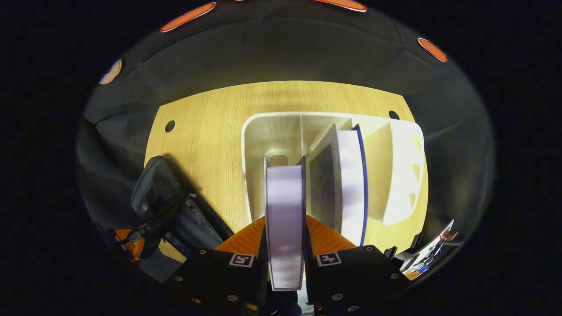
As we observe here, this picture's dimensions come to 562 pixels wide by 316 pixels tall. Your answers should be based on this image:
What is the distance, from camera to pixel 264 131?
23.7 cm

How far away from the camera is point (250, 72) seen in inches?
13.00

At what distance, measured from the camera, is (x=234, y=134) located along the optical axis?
0.387 m

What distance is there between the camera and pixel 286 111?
1.280 feet

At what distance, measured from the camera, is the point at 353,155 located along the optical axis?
142mm

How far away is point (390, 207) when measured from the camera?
0.640 feet

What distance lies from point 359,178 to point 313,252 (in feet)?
0.329

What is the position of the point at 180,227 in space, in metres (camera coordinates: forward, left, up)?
(0.310, 0.323, -0.236)

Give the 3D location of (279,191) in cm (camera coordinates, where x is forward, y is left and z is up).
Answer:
(12.1, 0.3, -2.9)

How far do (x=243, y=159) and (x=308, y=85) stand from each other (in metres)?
0.380

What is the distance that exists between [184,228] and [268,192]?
0.403m

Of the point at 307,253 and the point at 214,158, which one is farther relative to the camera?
the point at 214,158

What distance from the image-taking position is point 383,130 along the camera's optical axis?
0.212 meters

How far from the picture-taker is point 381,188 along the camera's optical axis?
0.736 ft

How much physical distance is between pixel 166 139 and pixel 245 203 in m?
0.416

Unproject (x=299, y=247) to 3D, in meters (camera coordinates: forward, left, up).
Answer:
(0.101, -0.015, -0.084)

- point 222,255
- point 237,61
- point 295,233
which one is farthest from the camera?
point 237,61

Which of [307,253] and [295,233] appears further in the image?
[295,233]

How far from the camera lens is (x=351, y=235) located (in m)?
0.120

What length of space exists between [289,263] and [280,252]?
0.055 ft

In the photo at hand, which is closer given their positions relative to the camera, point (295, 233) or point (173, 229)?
point (295, 233)

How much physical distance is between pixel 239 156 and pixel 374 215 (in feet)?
1.230

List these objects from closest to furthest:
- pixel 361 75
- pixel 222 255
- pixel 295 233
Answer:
pixel 222 255 < pixel 295 233 < pixel 361 75
